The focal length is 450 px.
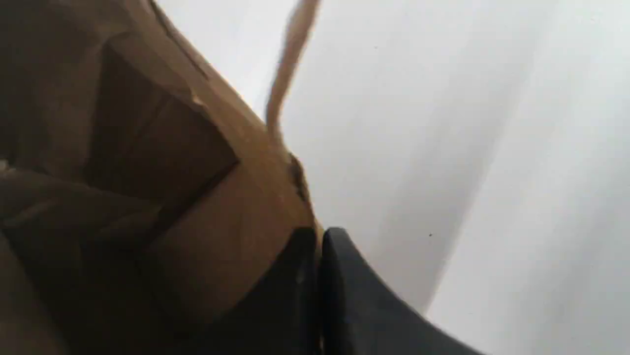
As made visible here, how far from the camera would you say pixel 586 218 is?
1.011 feet

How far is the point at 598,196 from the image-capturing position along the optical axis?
307 millimetres

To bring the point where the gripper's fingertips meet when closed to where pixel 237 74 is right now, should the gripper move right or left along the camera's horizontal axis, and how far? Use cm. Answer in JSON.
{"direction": "left", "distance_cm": 9.8}

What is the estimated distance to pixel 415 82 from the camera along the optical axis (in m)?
0.40

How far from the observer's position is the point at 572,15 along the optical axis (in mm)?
338

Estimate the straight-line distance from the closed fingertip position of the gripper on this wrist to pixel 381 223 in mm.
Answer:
281

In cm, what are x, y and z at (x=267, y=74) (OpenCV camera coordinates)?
(-5.8, -8.8, 51.0)

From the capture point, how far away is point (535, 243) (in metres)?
0.32

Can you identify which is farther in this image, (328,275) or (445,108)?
(445,108)

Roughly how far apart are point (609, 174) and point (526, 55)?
10.7 cm

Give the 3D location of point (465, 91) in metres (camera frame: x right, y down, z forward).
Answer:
(0.122, -0.051, 0.373)

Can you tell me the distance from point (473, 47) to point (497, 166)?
0.10 metres

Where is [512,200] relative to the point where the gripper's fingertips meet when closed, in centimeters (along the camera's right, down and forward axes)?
(14.5, 0.6, 21.6)

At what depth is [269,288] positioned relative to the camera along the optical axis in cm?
8.4

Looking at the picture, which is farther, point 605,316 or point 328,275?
point 605,316

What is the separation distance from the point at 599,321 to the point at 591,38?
196mm

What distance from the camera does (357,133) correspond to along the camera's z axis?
16.71 inches

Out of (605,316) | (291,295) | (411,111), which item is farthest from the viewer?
(411,111)

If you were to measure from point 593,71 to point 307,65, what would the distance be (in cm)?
26.2

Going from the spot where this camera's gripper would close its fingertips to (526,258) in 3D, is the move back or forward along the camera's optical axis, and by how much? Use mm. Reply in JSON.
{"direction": "forward", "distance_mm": 204}

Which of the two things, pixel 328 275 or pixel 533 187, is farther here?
pixel 533 187

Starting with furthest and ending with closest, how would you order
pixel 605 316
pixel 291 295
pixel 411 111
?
1. pixel 411 111
2. pixel 605 316
3. pixel 291 295

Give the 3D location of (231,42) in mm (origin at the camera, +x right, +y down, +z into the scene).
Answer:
(-108, -136, 556)

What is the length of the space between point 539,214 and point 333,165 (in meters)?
0.18

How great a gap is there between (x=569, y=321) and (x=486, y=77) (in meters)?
0.19

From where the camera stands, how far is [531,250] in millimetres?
324

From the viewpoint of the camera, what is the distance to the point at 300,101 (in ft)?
1.55
